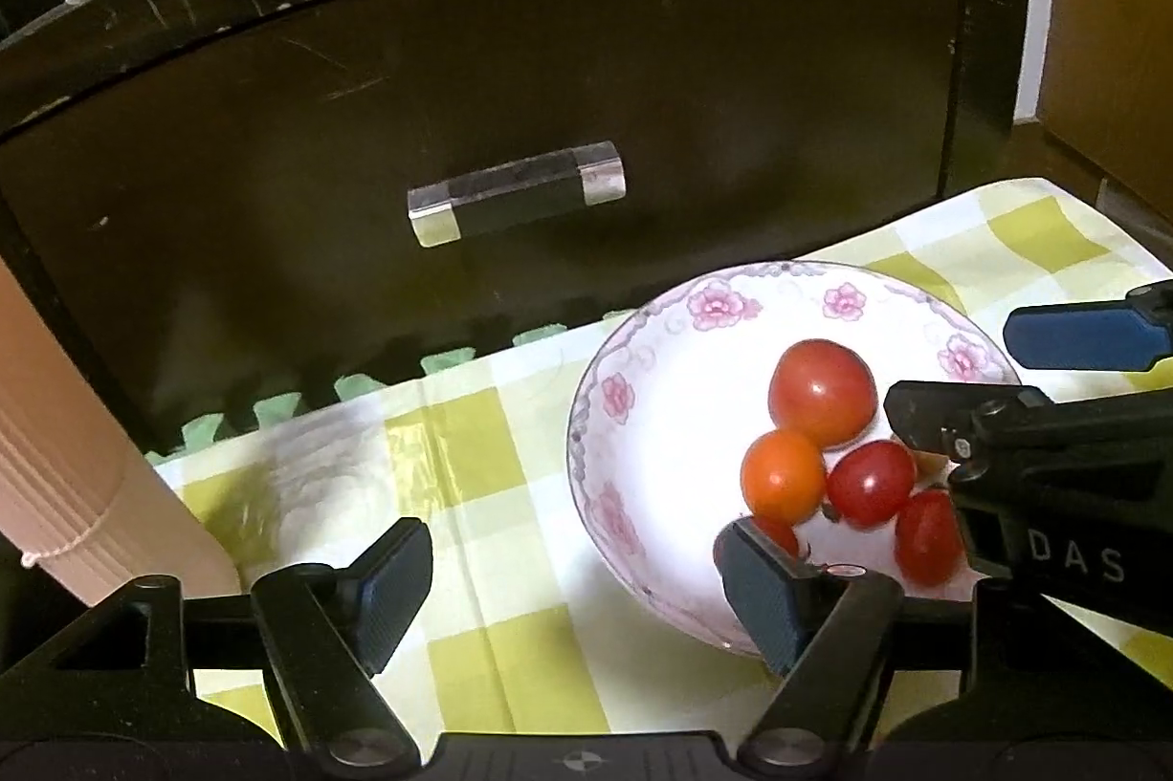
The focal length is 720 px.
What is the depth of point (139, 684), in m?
0.063
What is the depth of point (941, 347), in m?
0.279
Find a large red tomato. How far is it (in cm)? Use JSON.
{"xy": [820, 392], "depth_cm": 25.3}
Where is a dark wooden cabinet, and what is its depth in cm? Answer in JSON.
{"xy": [489, 107], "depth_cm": 27.3}
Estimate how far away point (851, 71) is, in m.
0.293
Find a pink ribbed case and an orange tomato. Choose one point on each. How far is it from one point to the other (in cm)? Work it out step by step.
Pink ribbed case: pixel (9, 423), depth ~ 15.3 cm
Orange tomato: pixel (785, 474), depth ~ 24.2 cm
Gap in the image plane ~ 23.2 cm
Depth gap = 24.2 - 15.3 = 8.9 cm
Distance = sqrt(gap in the image plane**2 + depth gap**2) = sqrt(23.2**2 + 8.9**2) = 24.8 cm
